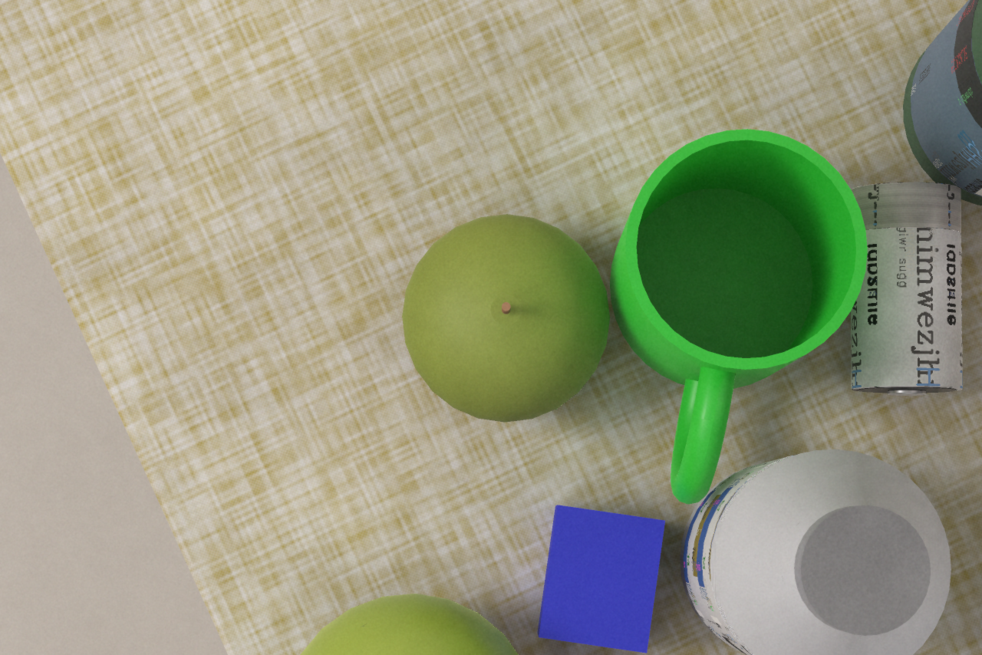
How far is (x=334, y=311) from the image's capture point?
0.76 meters

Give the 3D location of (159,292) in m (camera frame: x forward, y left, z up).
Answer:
(0.760, 0.102, 0.011)

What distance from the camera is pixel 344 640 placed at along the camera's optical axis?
2.281 feet

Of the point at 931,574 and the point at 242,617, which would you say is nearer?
the point at 931,574

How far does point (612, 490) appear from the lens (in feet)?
2.47

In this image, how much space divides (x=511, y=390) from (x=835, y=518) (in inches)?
6.27

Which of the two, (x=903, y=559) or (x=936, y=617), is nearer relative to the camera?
(x=903, y=559)

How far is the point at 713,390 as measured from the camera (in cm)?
67.1

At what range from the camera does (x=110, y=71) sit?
0.77 metres

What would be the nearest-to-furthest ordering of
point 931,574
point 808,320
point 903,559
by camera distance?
point 903,559 < point 931,574 < point 808,320

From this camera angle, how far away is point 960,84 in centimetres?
67.2

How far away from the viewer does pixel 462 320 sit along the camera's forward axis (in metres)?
0.70

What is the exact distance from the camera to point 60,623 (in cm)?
137.2

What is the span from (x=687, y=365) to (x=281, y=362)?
137mm

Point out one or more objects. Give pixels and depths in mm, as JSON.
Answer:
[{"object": "battery", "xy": [909, 291], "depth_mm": 726}, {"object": "bottle", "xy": [817, 558], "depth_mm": 569}]

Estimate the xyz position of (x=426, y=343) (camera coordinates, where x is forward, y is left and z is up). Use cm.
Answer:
(71.2, 1.9, -0.5)

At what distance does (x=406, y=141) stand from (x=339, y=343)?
66 millimetres

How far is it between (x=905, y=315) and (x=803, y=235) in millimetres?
43
